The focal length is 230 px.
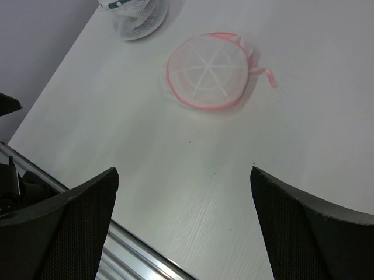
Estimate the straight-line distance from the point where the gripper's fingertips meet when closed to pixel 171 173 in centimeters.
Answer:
30.2

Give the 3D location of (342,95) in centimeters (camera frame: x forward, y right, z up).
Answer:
(38.5, 26.6, 7.6)

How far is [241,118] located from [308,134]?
0.389 ft

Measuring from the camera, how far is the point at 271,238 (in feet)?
0.373

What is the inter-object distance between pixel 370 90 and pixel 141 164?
43.2 cm

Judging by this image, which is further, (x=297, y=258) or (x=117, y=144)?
(x=117, y=144)

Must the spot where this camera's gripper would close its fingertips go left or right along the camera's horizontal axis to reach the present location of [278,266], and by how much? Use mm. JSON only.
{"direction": "right", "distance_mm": 45}

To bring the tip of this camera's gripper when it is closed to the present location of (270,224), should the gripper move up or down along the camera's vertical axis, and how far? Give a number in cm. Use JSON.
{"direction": "down", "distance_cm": 2.2}

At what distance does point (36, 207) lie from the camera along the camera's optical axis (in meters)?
0.086

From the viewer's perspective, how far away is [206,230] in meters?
0.386

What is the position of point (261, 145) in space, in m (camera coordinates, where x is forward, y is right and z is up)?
(0.404, 0.135, -0.009)

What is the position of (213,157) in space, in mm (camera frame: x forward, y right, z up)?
(428, 52, -32)

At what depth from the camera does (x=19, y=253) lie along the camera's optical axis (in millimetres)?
62

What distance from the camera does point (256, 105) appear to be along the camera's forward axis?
0.435 m

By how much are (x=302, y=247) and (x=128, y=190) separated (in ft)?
1.380

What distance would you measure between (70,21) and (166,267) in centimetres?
80.6

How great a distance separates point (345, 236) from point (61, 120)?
686 mm

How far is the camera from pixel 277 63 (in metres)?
0.450

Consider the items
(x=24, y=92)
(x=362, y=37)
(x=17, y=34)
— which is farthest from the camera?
(x=24, y=92)

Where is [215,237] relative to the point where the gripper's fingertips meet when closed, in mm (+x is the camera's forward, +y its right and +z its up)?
(228, 51, -140)

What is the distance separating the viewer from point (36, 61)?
0.719 metres

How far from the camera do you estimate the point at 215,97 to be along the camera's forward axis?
41.8cm

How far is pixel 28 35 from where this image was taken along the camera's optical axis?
67.7 cm

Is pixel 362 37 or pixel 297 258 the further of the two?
pixel 362 37

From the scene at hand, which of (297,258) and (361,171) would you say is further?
(361,171)

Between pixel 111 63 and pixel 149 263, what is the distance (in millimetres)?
512

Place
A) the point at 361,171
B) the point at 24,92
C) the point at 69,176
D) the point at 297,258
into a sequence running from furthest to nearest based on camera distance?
the point at 24,92, the point at 69,176, the point at 361,171, the point at 297,258
